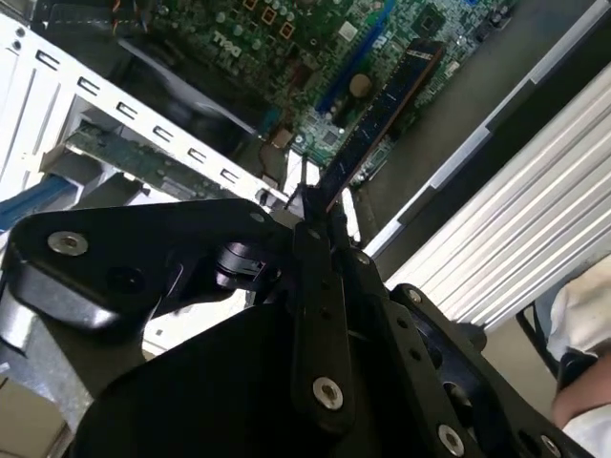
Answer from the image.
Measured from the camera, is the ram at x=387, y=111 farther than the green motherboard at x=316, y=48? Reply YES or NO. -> NO
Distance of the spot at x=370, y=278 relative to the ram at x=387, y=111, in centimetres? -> My estimate is 6.6 centimetres.
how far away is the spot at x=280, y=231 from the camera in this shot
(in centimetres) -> 11.7 centimetres.
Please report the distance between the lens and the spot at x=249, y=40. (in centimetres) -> Approximately 33.3 centimetres.
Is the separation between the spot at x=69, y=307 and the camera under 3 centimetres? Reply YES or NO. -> NO
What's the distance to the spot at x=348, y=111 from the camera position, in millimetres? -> About 360 millimetres from the camera.
